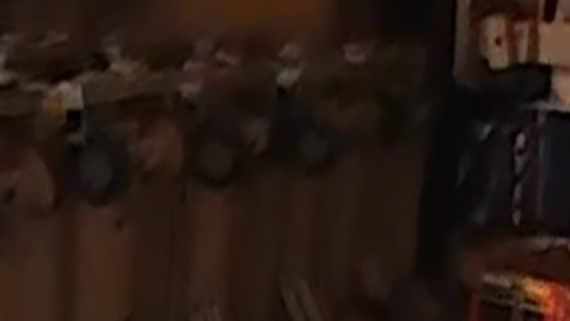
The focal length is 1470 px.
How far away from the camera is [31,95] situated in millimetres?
1010

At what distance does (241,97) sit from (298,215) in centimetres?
12.8

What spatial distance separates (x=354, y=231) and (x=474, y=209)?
0.16 metres

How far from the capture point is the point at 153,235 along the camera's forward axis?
41.84 inches

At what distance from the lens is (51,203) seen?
0.94 meters

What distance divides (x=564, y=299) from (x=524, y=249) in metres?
0.13

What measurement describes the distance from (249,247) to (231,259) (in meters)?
0.03

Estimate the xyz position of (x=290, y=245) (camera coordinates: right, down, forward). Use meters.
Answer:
(0.004, 0.071, 1.223)

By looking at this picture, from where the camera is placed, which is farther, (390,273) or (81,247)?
(390,273)

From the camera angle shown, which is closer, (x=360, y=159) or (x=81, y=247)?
(x=81, y=247)

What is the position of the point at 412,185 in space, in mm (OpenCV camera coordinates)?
(118, 23, 1357)

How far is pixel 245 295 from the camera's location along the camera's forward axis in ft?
3.89

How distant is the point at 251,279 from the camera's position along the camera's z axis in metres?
1.18

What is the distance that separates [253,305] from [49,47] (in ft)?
0.89

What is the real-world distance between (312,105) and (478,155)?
25.7cm

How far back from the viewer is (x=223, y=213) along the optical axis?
3.710 ft

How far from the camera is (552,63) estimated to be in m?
1.42

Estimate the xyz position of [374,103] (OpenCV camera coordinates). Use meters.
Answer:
(0.078, -0.050, 1.278)

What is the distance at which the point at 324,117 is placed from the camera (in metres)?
1.22

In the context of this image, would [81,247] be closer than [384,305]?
Yes

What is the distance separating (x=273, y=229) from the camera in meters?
1.20
